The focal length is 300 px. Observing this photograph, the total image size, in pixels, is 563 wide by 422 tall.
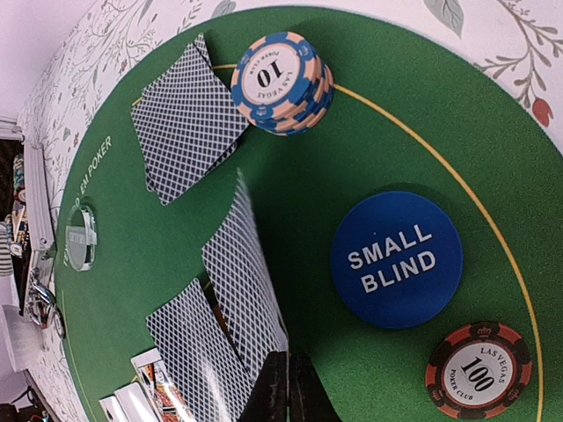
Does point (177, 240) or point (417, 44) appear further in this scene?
point (177, 240)

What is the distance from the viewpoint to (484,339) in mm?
79

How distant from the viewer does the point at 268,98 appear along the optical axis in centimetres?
11.0

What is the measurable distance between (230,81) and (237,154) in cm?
4.0

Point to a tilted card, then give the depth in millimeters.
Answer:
(251, 264), 124 millimeters

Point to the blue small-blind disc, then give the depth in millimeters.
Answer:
[397, 259], 97 millimeters

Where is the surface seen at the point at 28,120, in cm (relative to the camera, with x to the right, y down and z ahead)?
(-55.1, -19.4, 46.7)

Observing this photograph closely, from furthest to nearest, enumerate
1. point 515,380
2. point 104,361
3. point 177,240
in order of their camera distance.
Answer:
point 104,361 → point 177,240 → point 515,380

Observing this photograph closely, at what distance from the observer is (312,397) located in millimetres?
64

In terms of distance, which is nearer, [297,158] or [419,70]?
[419,70]

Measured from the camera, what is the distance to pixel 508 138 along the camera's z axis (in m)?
0.080

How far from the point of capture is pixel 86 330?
0.235 m

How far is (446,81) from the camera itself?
91 mm

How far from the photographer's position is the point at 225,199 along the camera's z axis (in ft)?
0.461

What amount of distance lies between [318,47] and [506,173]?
9.2cm

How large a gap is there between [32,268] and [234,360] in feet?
1.030

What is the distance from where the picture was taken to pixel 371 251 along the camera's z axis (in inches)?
4.00

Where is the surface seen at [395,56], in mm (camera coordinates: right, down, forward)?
(44, -59, 101)
